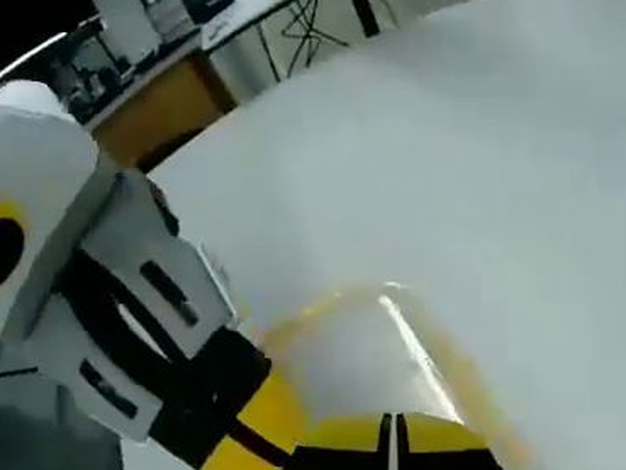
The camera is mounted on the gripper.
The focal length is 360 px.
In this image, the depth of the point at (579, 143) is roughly 25.8 cm.
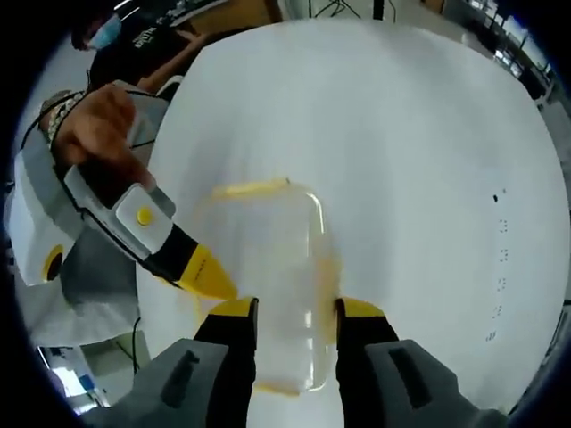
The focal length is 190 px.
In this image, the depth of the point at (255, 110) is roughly 24.7 cm.
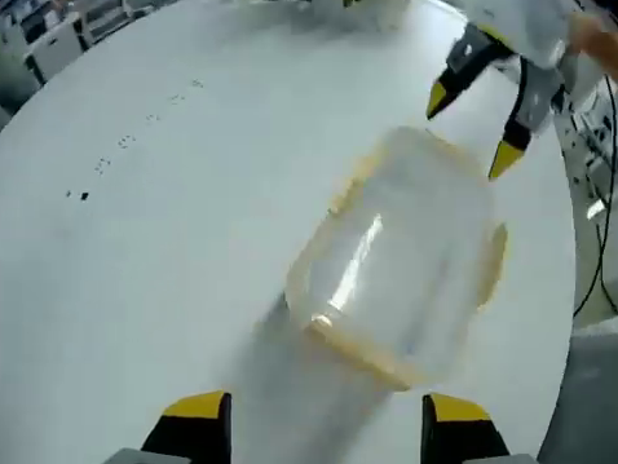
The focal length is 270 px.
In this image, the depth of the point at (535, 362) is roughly 19.8 cm.
